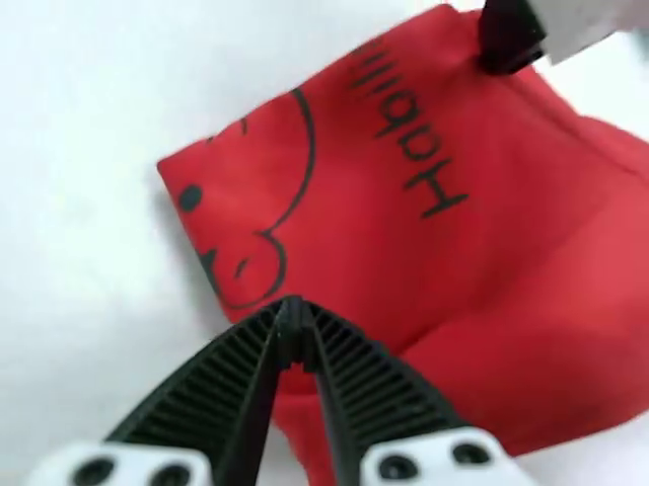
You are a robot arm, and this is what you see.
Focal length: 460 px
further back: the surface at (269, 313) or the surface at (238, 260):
the surface at (238, 260)
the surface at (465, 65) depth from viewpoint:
171mm
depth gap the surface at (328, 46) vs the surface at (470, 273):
58mm
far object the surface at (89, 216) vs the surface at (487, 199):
the surface at (89, 216)
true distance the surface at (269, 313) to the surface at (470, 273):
72mm
